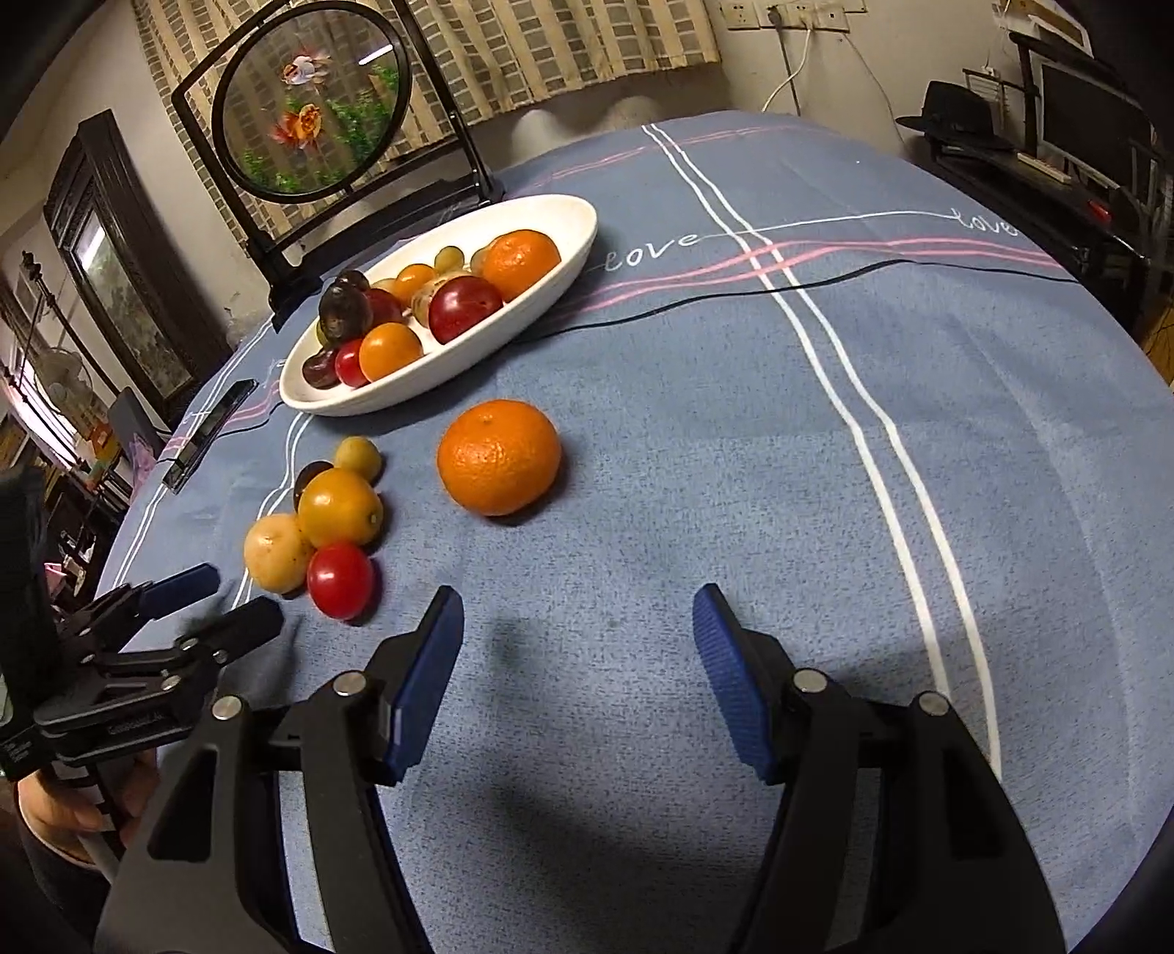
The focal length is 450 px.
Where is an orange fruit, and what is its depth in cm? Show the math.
Pixel: (499, 455)
Opposite edges: (444, 484), (555, 429)
Span in pixels = √((555 − 444)² + (484 − 429)²) = 124 px
Real span ≈ 4.3 cm
Depth = focal length × real span / span in pixels = 450 × 4.3 / 124 = 15.6 cm
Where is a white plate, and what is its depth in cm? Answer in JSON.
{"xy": [569, 220], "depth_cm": 28.4}
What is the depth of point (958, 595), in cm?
9.0
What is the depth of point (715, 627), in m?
0.100
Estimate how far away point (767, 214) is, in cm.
24.0
